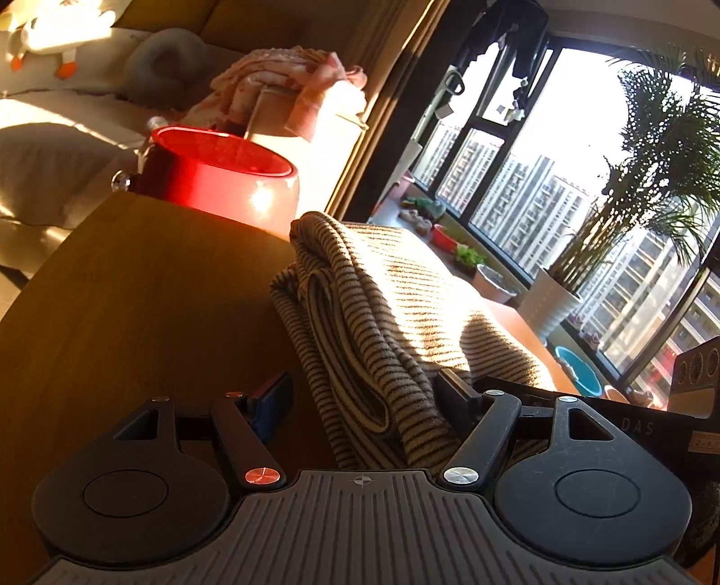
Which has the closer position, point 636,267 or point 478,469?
point 478,469

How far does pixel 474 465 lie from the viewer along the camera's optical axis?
0.06 meters

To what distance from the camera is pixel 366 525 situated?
0.160 ft

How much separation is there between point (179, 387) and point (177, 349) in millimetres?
26

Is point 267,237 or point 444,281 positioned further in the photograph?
point 267,237

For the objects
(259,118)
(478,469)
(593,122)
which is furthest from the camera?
(593,122)

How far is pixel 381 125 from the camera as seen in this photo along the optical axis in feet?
2.90

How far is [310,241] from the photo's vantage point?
170mm

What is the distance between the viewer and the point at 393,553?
42mm

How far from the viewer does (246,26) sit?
95.1 cm

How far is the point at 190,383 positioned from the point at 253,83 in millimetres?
653

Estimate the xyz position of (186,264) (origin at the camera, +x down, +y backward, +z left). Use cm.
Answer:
(-2.4, -22.0, 12.6)

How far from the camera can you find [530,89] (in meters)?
2.27

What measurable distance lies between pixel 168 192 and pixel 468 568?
395 millimetres

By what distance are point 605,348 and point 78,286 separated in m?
2.29

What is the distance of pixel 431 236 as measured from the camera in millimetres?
2750

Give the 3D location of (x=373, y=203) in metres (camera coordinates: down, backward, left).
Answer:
(-0.397, -1.396, -0.054)

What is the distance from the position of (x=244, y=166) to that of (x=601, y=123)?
2572mm

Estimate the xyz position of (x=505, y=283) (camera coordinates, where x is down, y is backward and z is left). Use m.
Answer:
(-0.096, -2.247, -1.028)

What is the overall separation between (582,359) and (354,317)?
81.11 inches

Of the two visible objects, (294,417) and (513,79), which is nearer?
(294,417)

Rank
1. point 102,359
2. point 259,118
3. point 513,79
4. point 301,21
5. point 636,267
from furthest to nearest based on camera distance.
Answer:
point 513,79
point 636,267
point 301,21
point 259,118
point 102,359

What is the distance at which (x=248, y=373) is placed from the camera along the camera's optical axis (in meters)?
0.17
